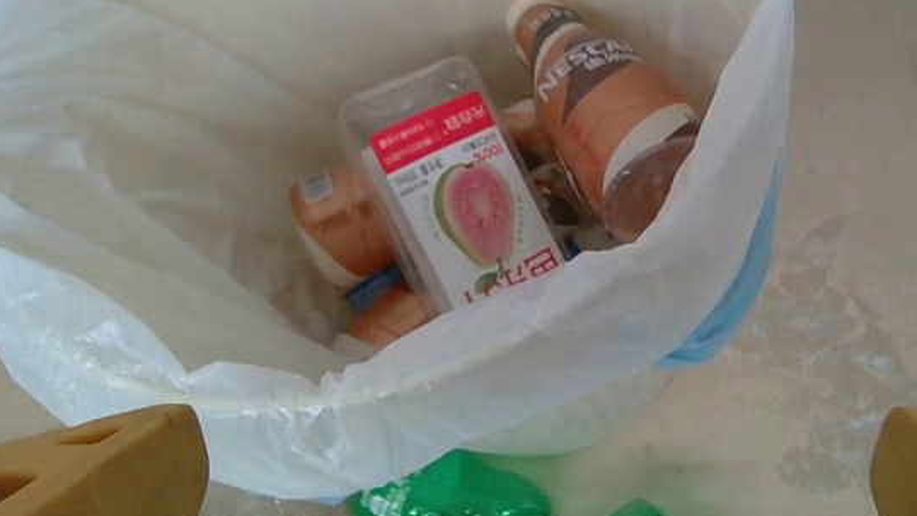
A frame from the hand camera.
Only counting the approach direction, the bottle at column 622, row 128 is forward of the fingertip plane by 162 millimetres.
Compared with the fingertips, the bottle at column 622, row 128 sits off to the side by 30 millimetres right.
